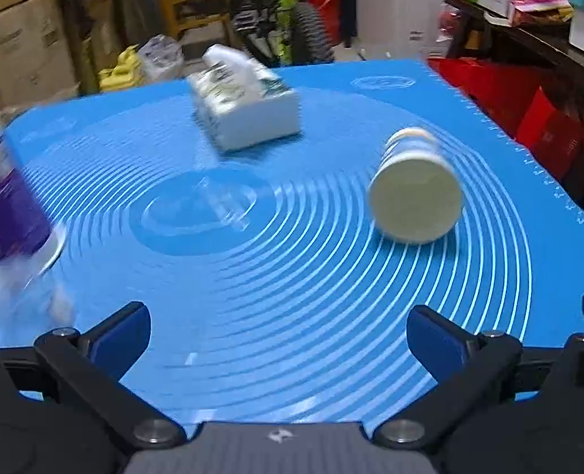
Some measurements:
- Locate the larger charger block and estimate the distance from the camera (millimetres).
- No larger charger block in this image
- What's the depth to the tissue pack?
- 396 millimeters
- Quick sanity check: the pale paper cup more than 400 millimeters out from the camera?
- No
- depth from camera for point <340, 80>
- 557 millimeters
